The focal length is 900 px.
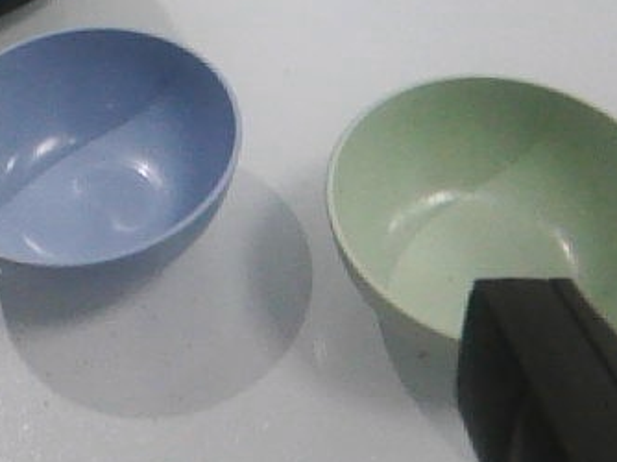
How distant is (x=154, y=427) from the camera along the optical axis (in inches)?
14.17

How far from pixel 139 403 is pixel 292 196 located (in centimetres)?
11.9

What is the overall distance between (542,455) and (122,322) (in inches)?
12.31

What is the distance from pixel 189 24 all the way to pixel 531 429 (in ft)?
1.419

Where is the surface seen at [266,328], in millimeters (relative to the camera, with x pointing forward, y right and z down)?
(386, -18, 40)

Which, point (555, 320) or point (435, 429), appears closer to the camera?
point (555, 320)

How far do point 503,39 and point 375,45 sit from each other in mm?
68

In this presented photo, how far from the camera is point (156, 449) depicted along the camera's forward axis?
0.355 metres

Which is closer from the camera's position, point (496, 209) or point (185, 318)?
point (185, 318)

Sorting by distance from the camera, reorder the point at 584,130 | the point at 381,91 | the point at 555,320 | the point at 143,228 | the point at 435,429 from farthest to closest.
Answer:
the point at 381,91 → the point at 143,228 → the point at 584,130 → the point at 435,429 → the point at 555,320

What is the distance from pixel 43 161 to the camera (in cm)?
42.6

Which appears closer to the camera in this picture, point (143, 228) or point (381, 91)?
point (143, 228)

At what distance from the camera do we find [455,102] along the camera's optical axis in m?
0.394

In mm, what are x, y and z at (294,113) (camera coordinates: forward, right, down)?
(456, -7, -59)

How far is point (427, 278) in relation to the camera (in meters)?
0.397

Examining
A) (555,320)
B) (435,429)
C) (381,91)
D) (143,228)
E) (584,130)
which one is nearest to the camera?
(555,320)

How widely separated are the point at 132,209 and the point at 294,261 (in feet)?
0.264

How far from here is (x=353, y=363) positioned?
378 millimetres

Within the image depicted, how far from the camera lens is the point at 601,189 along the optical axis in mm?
388

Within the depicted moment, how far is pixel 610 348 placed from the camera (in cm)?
9.8

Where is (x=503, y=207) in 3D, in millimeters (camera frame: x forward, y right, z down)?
(416, 86, -11)

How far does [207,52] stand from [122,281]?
6.78 inches

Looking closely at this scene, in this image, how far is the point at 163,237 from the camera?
0.339 metres
